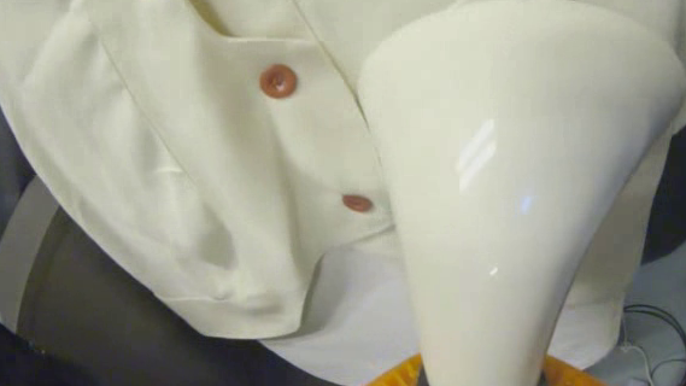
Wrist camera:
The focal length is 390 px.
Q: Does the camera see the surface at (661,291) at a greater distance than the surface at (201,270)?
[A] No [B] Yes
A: B
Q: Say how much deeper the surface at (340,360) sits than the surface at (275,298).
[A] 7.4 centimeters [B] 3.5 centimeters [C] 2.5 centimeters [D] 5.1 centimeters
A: A
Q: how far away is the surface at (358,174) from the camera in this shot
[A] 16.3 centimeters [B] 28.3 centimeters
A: A
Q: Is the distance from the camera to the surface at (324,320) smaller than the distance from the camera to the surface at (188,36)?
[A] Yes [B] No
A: B
